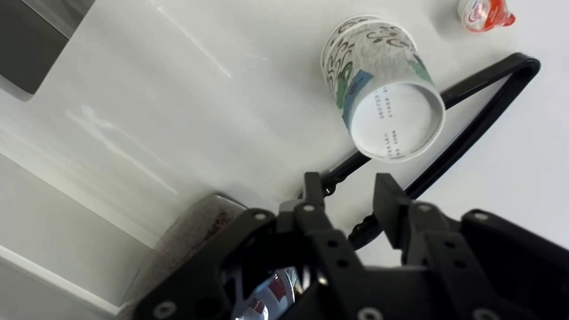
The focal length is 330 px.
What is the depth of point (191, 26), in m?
0.32
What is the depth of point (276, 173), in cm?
41.7
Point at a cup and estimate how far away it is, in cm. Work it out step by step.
Position in the image: (390, 103)
Edges: (339, 108), (425, 67)
Size in pixels = sqrt((425 - 339)^2 + (108 - 67)^2) = 95 px
Actual size ≈ 6.5 cm
Distance = focal length * actual size / size in pixels = 330 * 6.5 / 95 = 22.6 cm
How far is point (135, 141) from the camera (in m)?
0.40
